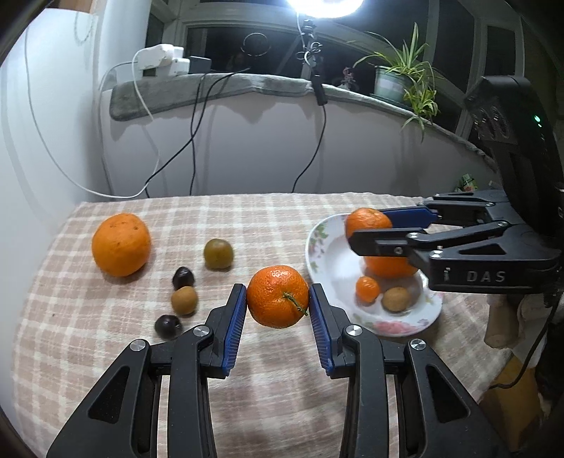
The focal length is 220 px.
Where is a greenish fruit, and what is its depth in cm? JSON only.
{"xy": [218, 253], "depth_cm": 21.6}
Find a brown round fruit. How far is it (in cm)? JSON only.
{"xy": [184, 299], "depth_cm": 17.3}
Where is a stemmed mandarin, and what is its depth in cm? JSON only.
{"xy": [277, 296], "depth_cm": 10.9}
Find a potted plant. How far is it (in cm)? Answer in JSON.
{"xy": [398, 77], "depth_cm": 41.7}
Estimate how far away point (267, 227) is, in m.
0.293
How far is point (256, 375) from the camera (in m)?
0.147
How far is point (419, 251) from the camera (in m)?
0.100
